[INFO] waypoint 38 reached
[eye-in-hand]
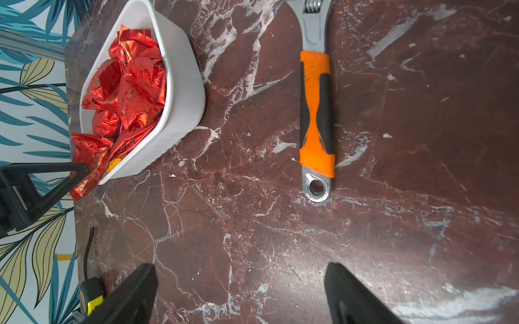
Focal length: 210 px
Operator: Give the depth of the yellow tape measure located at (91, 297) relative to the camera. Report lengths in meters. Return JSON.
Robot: {"estimate_m": 0.417}
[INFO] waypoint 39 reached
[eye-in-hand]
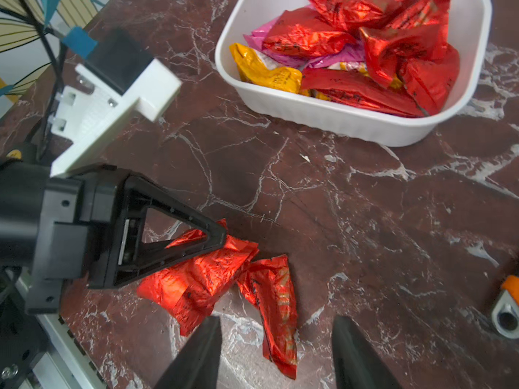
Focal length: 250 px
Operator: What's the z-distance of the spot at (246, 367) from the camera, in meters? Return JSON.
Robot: {"estimate_m": 0.233}
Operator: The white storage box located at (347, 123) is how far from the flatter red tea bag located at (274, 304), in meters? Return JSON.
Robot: {"estimate_m": 0.170}
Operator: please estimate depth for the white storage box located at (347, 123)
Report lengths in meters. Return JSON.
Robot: {"estimate_m": 0.232}
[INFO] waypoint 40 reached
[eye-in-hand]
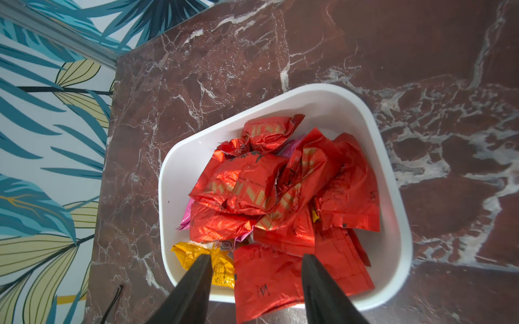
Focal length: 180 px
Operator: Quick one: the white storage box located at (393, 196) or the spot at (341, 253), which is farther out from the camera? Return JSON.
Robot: {"estimate": "spot at (341, 253)"}
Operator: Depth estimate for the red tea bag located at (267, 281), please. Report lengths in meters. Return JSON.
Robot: {"estimate_m": 0.146}
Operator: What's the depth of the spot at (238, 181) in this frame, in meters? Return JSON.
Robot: {"estimate_m": 0.155}
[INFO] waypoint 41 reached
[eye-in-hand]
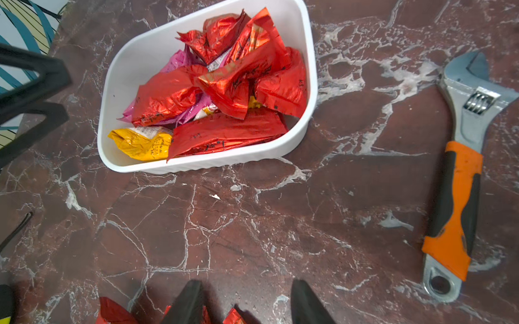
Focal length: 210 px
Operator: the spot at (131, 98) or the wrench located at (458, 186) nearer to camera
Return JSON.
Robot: {"estimate": "wrench located at (458, 186)"}
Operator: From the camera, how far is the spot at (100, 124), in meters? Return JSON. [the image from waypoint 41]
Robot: {"estimate_m": 0.240}
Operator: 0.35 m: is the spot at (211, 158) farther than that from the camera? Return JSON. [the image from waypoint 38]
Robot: {"estimate": false}
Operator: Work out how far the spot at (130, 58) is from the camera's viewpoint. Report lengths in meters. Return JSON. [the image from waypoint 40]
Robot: {"estimate_m": 0.451}
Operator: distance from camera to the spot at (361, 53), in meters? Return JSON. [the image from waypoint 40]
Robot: {"estimate_m": 0.201}
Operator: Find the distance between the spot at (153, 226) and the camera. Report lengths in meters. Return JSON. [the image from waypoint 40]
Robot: {"estimate_m": 0.334}
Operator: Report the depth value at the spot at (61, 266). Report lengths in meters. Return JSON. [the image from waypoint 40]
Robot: {"estimate_m": 0.431}
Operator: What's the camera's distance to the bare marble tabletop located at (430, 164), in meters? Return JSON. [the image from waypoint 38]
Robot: {"estimate_m": 0.155}
